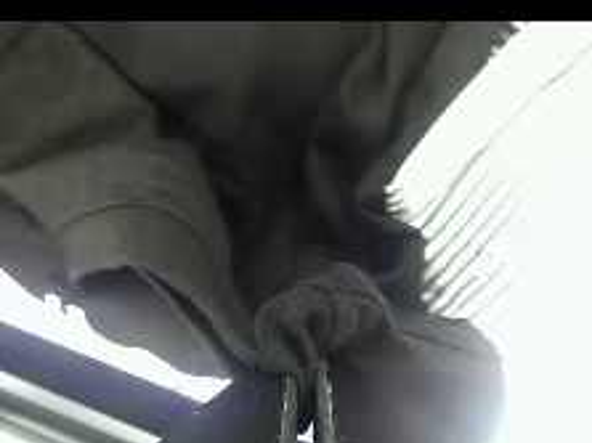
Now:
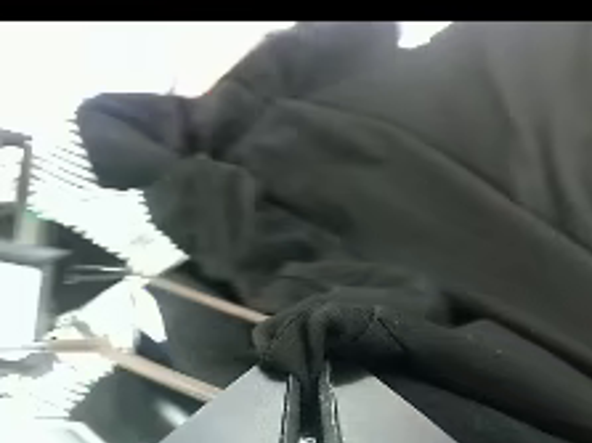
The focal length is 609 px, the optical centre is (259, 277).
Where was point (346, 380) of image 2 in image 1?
on the gripper
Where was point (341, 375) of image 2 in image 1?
on the gripper
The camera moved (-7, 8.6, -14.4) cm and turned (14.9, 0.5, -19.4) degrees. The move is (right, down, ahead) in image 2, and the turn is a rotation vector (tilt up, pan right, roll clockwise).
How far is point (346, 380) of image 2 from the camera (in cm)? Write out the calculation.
Same point in image 1: it moves with the camera, so can't triangulate
Depth by eye: about 14.3 cm
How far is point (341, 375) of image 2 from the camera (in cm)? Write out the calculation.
Same point in image 1: it moves with the camera, so can't triangulate
Depth by eye: about 14.6 cm
